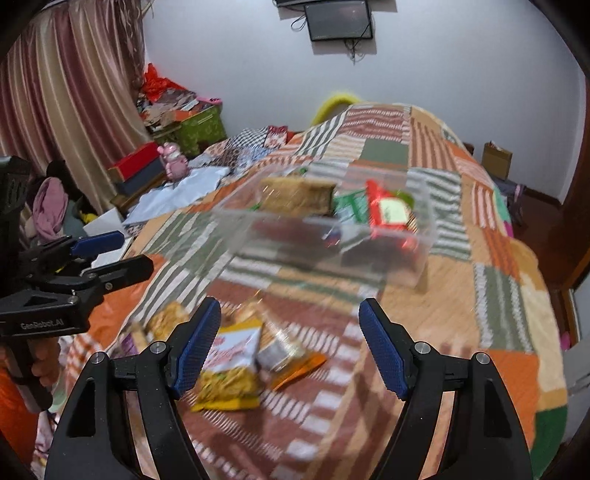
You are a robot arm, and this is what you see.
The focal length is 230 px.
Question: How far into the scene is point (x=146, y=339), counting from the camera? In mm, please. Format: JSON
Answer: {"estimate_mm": 222}

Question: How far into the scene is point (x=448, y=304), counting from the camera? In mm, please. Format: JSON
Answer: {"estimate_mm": 198}

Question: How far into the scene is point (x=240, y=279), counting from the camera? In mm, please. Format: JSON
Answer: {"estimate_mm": 278}

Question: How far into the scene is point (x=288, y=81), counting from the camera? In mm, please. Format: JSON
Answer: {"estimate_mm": 1306}

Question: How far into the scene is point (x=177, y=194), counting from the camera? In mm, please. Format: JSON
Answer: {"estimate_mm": 800}

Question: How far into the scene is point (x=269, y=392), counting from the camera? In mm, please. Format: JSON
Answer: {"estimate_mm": 166}

